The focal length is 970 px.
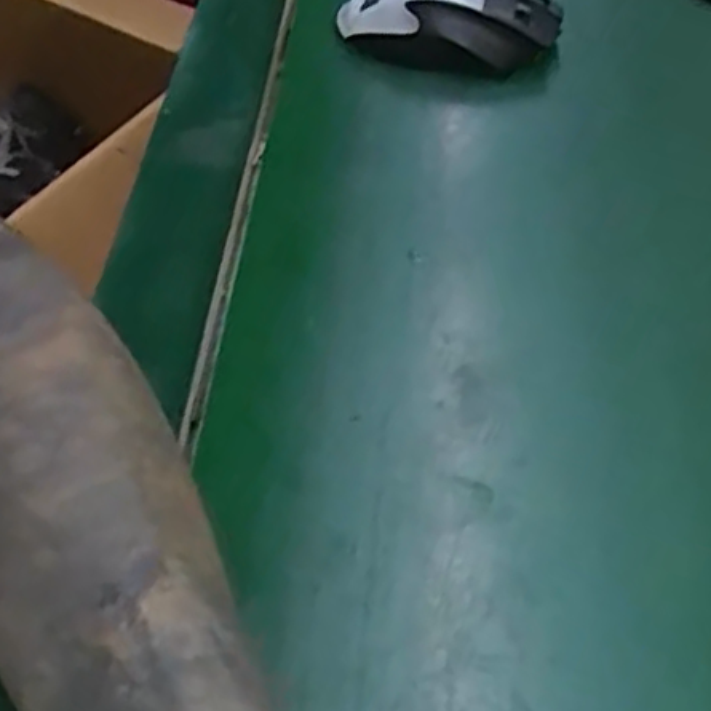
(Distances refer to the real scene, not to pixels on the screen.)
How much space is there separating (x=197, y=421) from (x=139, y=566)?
11.2cm

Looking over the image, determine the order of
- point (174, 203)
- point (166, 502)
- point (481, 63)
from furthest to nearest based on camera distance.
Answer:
point (481, 63), point (174, 203), point (166, 502)

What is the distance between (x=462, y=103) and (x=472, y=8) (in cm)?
5.0

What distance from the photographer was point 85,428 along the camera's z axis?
284 mm

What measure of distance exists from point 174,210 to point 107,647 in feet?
0.757

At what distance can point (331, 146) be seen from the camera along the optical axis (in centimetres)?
51.9

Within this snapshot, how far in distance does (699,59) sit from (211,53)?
0.322 metres

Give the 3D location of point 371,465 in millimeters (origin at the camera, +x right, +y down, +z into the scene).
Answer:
(6, 40, 357)

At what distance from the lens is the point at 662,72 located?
649mm

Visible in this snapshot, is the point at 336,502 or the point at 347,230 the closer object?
the point at 336,502

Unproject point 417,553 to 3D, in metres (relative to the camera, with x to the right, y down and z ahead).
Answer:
(0.021, 0.067, 0.336)

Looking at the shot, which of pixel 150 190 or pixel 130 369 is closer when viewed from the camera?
pixel 130 369

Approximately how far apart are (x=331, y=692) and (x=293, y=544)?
0.166ft

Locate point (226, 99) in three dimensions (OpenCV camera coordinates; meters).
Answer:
(-0.067, -0.132, 0.487)

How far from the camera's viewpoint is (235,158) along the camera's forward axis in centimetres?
45.9

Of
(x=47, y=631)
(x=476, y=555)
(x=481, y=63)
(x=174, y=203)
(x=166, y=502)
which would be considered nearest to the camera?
(x=47, y=631)

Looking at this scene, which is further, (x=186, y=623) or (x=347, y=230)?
(x=347, y=230)

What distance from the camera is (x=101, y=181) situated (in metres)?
0.670

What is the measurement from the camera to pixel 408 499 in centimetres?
34.7

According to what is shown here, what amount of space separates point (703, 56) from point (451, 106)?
202 millimetres

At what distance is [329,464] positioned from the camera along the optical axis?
35.5cm

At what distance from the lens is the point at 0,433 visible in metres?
0.279

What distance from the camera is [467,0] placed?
490 mm
